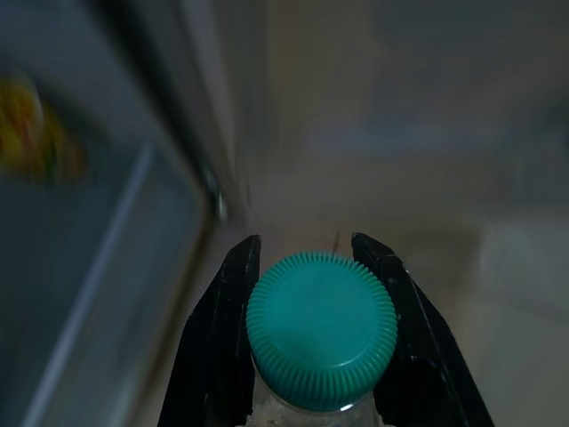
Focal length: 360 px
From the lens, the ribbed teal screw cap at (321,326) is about 6.7 cm away.
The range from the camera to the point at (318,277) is 7.4 cm.
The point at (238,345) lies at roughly 7.1 cm from the camera.
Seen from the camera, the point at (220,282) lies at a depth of 8.2 cm.
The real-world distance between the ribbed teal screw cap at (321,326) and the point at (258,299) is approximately 1.4 cm.
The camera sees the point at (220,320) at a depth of 7.3 cm.
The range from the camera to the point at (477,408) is 6.0 cm.
